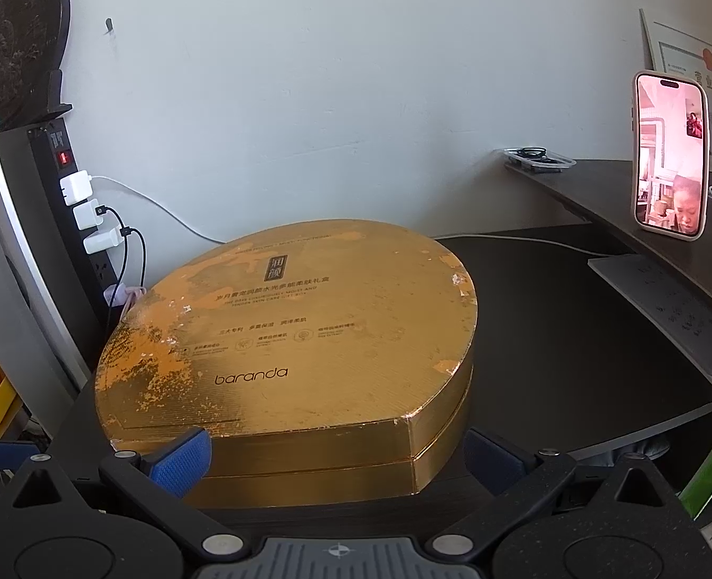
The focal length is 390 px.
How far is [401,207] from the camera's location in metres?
0.663

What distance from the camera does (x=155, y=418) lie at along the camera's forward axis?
0.254 metres

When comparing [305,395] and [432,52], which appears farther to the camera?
[432,52]

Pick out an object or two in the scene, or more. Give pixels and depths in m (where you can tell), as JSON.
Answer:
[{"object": "phone", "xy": [671, 155]}, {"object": "power strip", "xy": [63, 158], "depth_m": 0.481}]

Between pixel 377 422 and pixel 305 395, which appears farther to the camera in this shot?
pixel 305 395

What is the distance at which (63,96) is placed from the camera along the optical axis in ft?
1.648

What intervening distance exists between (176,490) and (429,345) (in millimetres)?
209

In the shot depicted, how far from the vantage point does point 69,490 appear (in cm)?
5.7

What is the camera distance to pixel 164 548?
0.047m

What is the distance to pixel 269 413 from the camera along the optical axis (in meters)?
0.244

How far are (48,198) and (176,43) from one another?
12.82 inches

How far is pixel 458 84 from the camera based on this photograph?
0.566 meters

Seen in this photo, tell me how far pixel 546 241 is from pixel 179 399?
23.67 inches

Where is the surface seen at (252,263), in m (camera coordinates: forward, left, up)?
(0.426, 0.114, 0.030)

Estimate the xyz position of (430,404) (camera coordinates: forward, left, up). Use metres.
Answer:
(0.236, -0.047, -0.071)

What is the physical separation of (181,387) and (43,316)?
425mm

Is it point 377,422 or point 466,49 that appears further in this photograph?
point 466,49

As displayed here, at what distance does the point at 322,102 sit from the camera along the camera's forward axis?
575 mm
